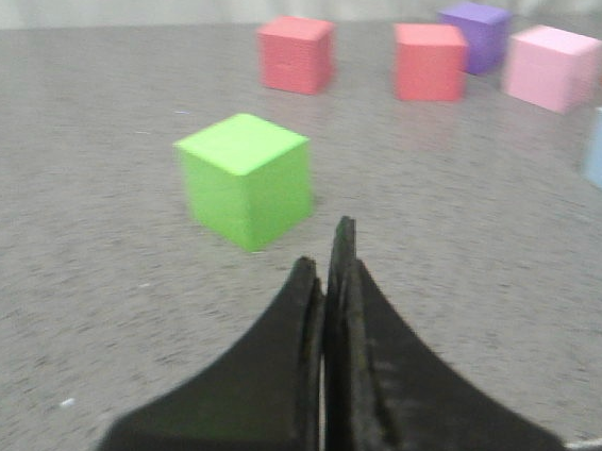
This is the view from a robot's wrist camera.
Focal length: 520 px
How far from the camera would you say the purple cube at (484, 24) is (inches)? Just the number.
22.1
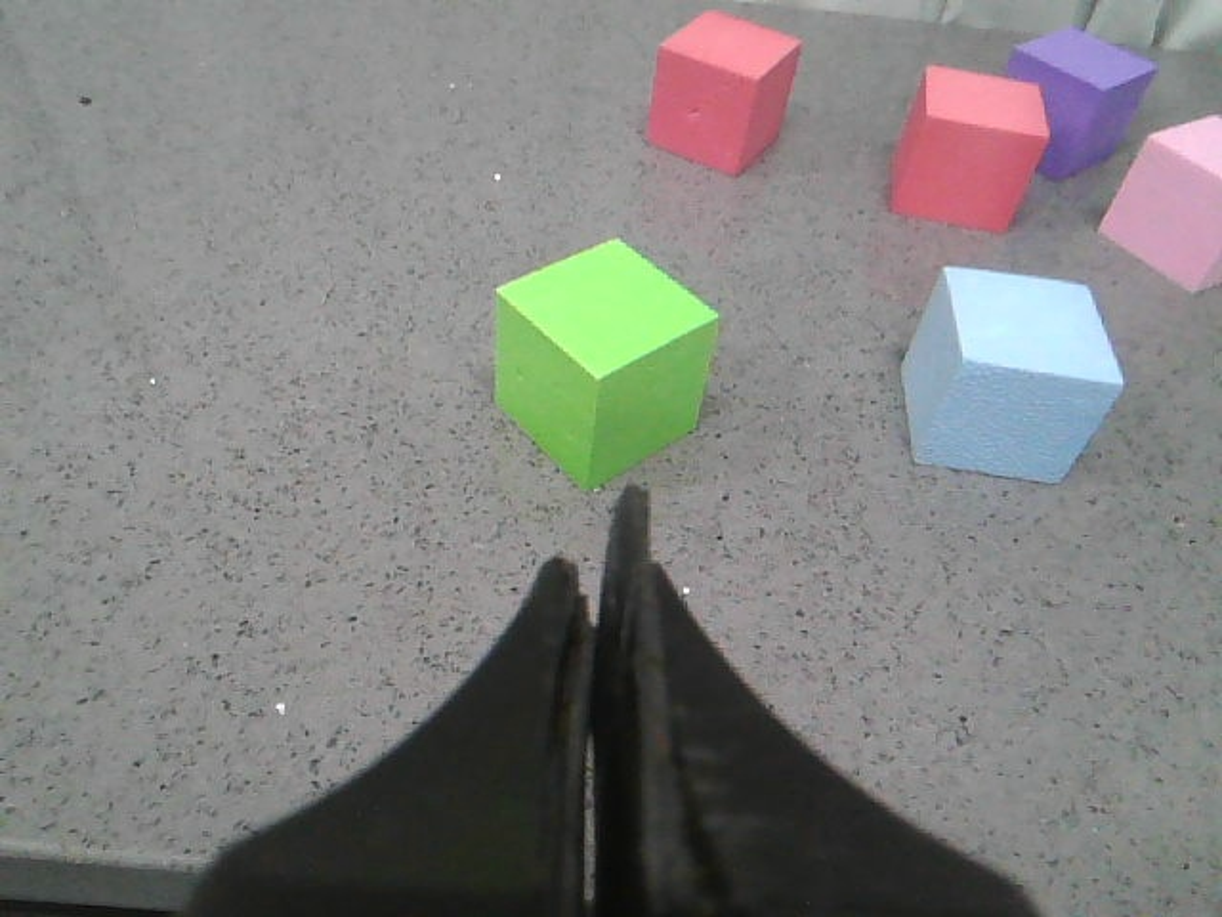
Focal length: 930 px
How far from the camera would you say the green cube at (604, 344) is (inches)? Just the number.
12.9
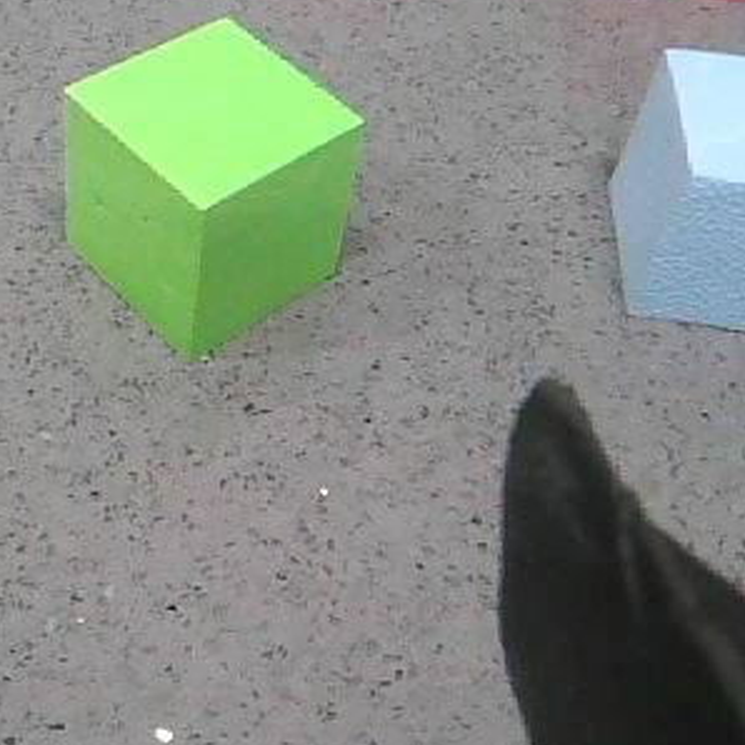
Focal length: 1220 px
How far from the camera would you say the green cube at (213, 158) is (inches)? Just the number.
12.6
